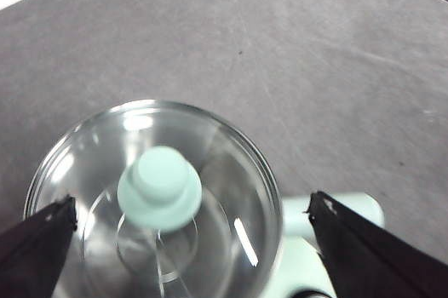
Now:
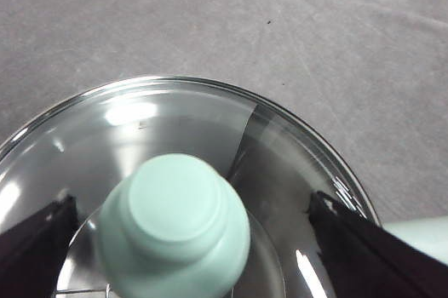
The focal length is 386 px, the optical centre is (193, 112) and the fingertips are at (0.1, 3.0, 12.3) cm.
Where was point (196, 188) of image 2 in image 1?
[173, 163]
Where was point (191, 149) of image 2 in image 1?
[172, 146]
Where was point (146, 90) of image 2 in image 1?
[145, 109]
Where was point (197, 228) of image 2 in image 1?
[172, 183]
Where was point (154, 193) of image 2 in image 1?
[151, 165]
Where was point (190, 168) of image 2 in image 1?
[170, 153]
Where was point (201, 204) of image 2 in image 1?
[175, 171]
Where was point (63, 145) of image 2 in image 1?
[98, 140]
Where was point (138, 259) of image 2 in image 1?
[142, 199]
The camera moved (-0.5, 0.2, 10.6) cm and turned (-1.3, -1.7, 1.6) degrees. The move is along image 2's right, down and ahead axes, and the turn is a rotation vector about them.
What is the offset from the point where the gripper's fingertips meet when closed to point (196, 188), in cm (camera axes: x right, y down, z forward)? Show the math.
In image 1: (173, 163)
Lens distortion: small
Corrected for the turn = (173, 163) rotated by (1.3, 1.7, -1.6) degrees = (186, 154)
Shift in y = 154 - 188 = -34 px
Pixels from centre = 154 - 112 = 42 px
Depth = (focal length × move down - pixels from centre × move ahead) / shift = (386 × 0.2 - 42 × 10.6) / (-34) = (77.2 - 445.2) / (-34) = -368 / (-34) = 10.8 cm
Right of the camera = (x - centre x) × depth / focal length = (196 - 193) × 10.8 / 386 = 0.1 cm
Down from the camera = (y - centre y) × depth / focal length = (188 - 112) × 10.8 / 386 = 2.1 cm
Offset = (right, down, depth) - fingertips = (0.1, 2.1, 10.8) - (0.1, 3.0, 12.3) = (0.0, -0.9, -1.5) cm
Is that point where the fingertips would close? maybe
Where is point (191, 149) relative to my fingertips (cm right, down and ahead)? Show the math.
In image 1: (172, 146)
Lens distortion: small, but the point shifts too little to triangulate reliably
Depth ≈ 17.7 cm
Right of the camera = (x - centre x) × depth / focal length = (191 - 193) × 17.7 / 386 = -0.1 cm
Down from the camera = (y - centre y) × depth / focal length = (149 - 112) × 17.7 / 386 = 1.7 cm
Offset = (right, down, depth) - fingertips = (-0.1, 1.7, 17.7) - (0.1, 3.0, 12.3) = (-0.2, -1.3, 5.4) cm
Is that point where the fingertips would close? no
